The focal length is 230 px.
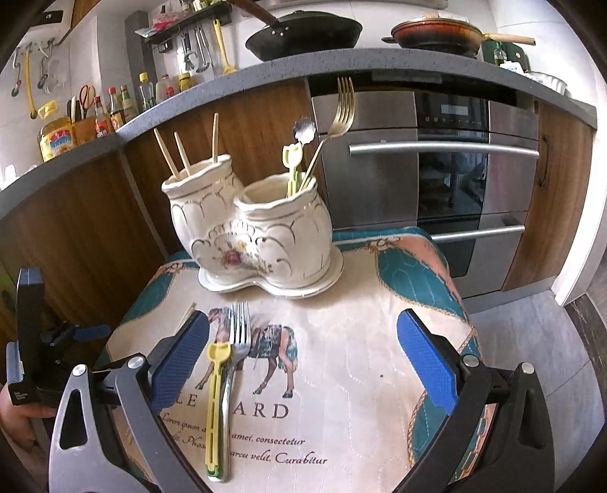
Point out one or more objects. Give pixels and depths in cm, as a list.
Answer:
- holder [254,235]: 20.3 cm
- fork [237,341]: 21.8 cm

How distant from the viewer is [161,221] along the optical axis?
54.5cm

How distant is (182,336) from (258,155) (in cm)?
42.0

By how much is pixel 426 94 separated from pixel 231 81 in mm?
367

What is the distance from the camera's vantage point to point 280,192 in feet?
0.806

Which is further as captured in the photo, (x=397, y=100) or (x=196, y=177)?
(x=397, y=100)

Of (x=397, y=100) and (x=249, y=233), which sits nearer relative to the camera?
(x=249, y=233)

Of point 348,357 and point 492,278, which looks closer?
point 348,357

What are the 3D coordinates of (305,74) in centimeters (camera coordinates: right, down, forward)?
(0.9, -29.6, 31.6)

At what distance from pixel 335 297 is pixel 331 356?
71 mm

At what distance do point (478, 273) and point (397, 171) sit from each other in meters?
0.438

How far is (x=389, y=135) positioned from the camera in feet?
1.280

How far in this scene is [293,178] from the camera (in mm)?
231

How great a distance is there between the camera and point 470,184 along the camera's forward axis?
0.420 m

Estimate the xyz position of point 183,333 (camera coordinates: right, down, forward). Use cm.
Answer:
(-4.9, 3.5, 8.4)

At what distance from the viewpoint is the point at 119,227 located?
434 millimetres

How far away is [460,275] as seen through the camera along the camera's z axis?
56.6 centimetres

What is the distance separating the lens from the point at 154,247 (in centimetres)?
56.1
